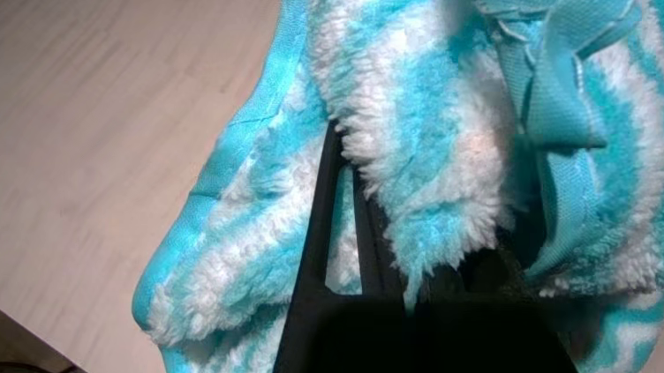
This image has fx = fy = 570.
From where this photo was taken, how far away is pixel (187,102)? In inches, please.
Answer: 16.7 inches.
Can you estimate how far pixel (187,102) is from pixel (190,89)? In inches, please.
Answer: 0.4 inches.
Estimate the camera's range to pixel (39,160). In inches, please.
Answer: 16.5 inches.
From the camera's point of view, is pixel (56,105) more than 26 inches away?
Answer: No.
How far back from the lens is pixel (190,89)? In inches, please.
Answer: 16.8 inches.
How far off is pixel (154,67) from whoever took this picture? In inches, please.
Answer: 17.1 inches.
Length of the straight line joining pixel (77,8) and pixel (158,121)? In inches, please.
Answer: 5.2 inches.
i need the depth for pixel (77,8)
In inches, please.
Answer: 18.1 inches.
